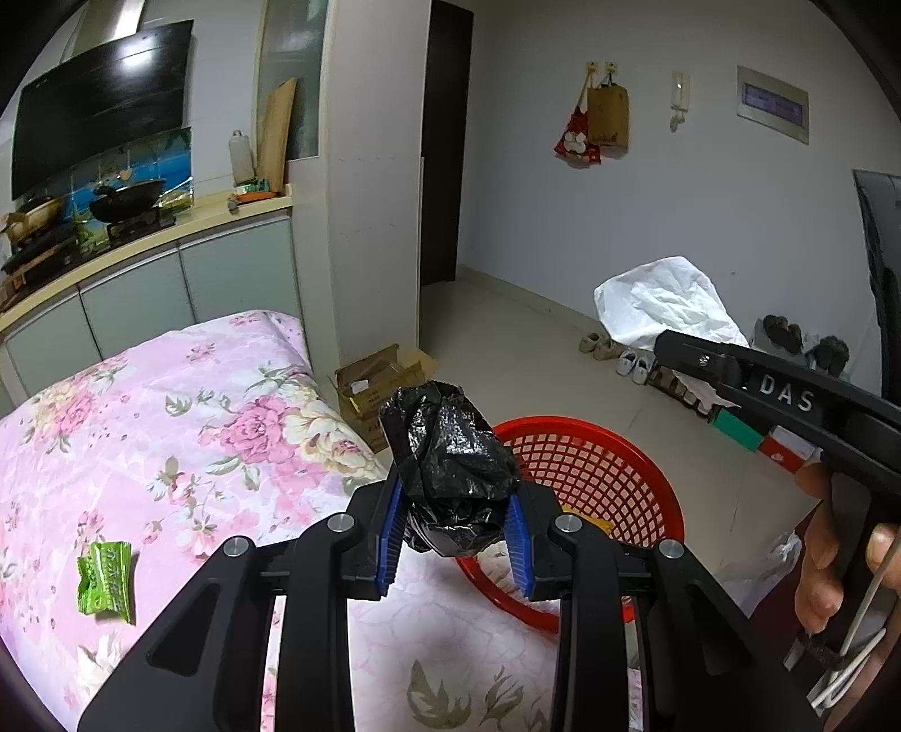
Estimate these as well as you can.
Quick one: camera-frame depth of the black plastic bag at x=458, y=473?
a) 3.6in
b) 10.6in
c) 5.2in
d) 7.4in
a

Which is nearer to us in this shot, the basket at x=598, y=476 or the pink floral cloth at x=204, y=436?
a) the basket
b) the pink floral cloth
b

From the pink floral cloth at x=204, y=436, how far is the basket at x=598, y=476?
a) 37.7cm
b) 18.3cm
a

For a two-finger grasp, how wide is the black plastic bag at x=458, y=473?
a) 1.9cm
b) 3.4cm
b

